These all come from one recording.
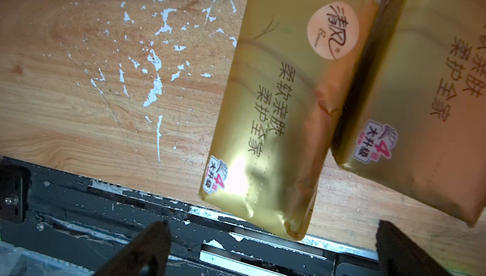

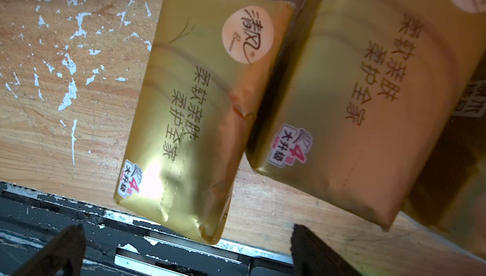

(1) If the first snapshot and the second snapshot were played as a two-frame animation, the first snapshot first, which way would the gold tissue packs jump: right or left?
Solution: Left
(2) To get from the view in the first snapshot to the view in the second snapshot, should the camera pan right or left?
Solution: Right
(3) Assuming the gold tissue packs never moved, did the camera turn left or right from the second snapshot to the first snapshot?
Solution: Left
